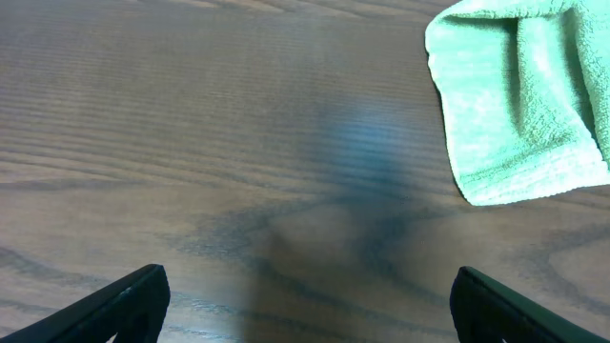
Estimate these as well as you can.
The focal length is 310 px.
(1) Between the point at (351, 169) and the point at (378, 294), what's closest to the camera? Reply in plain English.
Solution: Pretty sure it's the point at (378, 294).
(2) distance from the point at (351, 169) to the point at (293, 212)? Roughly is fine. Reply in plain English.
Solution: Roughly 5 centimeters in a straight line.
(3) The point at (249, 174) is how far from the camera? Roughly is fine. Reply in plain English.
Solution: Approximately 22 centimeters.
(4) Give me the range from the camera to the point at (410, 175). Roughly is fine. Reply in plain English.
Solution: About 22 centimeters.
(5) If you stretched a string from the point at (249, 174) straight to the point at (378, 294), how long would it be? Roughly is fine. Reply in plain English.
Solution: About 11 centimeters.
